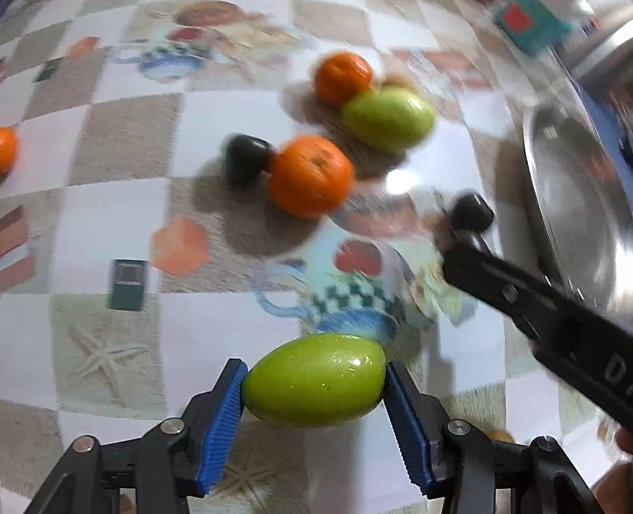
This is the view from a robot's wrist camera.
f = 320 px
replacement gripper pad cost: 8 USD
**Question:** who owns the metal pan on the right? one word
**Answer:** Unknown

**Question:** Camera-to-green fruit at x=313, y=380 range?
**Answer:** Somewhere near 101 millimeters.

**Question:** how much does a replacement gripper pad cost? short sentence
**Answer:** A replacement gripper pad costs 8 USD.

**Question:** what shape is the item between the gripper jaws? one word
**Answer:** Oval

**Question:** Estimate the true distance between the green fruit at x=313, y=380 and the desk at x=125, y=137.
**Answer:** Close to 166 millimeters.

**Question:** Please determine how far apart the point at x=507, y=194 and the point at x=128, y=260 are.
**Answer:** 251 millimeters

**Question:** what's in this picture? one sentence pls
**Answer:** A gripper holds a green fruit over a table with a checkered, printed cover, with more fruit, a metal pan and another gripper tool around it.

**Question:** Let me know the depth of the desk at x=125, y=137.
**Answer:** 150 millimeters or so.

